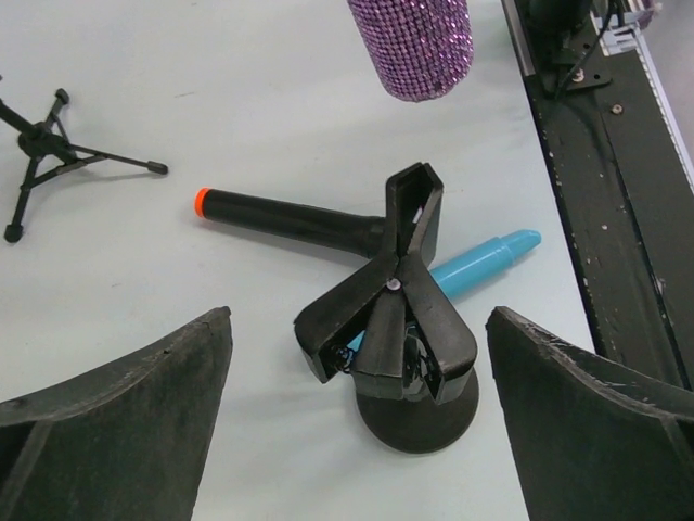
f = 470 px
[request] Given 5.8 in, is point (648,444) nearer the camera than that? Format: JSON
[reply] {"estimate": true}
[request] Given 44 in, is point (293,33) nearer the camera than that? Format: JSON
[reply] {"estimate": true}
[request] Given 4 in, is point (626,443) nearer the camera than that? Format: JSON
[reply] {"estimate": true}
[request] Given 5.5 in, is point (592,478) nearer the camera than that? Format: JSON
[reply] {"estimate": true}
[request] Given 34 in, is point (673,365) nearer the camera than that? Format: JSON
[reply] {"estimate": true}
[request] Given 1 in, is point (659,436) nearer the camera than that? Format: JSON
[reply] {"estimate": false}
